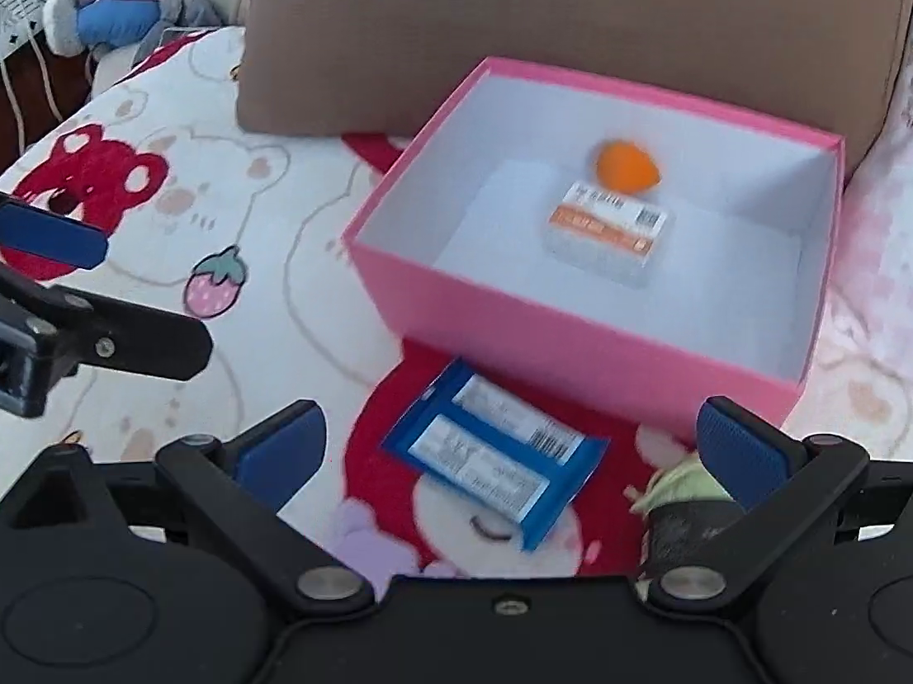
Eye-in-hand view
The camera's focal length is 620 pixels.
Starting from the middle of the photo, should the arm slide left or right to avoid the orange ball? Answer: Left.
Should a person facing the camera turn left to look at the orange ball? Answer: Yes.
